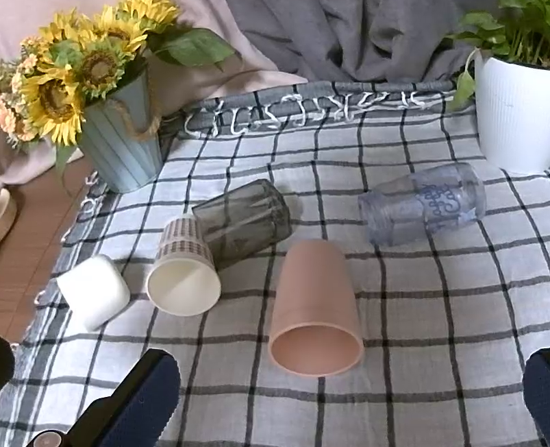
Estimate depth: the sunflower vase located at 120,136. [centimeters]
55.5 cm
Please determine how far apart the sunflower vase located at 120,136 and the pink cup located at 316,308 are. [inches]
15.4 in
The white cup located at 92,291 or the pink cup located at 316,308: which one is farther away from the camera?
the white cup
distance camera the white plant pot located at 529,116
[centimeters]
41.1 cm
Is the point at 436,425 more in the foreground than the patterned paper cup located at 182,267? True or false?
true
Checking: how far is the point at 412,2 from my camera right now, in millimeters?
482 mm
